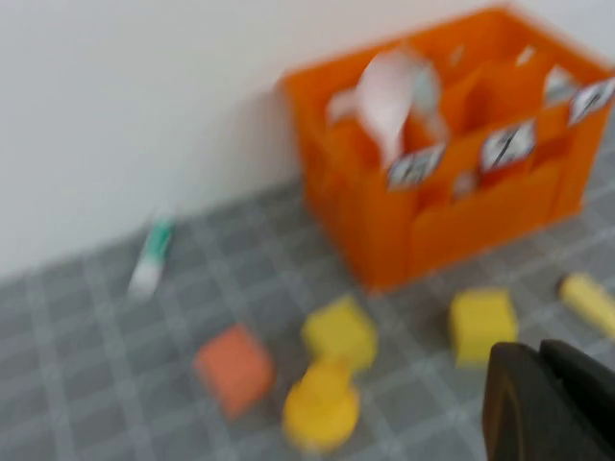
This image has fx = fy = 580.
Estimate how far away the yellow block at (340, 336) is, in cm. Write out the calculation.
True size ≈ 5.3 cm
Opposite edges: (324, 308), (360, 370)
Size in pixels = √((360 − 324)² + (370 − 308)²) = 72 px
Depth = focal length × true size / size in pixels = 580 × 5.3 / 72 = 42.7 cm
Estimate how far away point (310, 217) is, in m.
0.55
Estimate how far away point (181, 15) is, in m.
0.43
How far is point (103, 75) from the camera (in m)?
0.44
